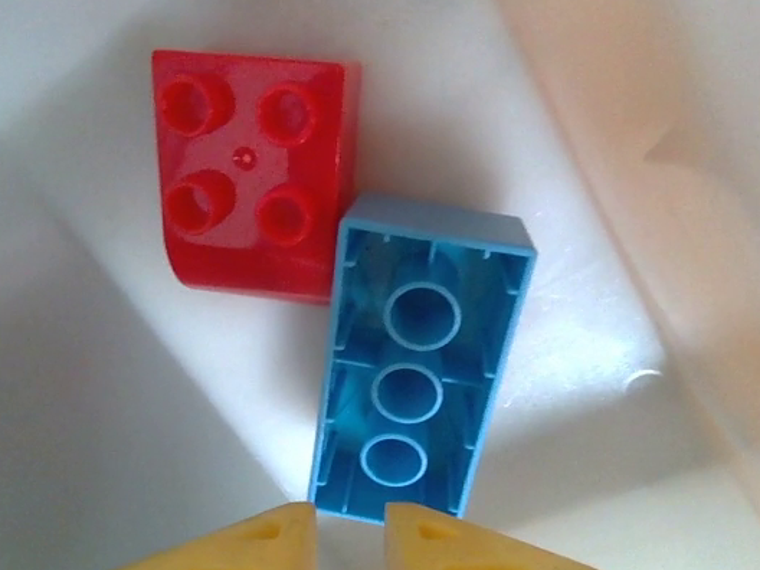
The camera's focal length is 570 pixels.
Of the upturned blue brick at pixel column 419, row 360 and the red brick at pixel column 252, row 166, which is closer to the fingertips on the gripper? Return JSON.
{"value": "upturned blue brick"}

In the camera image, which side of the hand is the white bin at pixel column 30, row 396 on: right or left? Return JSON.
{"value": "left"}

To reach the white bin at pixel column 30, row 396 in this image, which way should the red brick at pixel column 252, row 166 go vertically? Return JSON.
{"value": "down"}

